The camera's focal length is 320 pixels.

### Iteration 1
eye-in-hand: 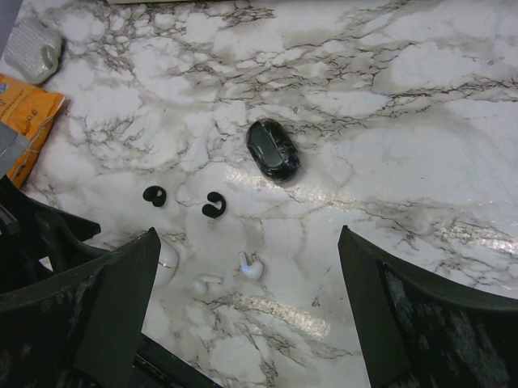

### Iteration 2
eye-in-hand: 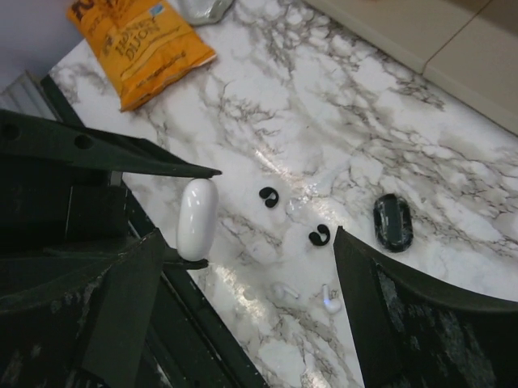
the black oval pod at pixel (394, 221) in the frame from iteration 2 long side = 0.065 meters
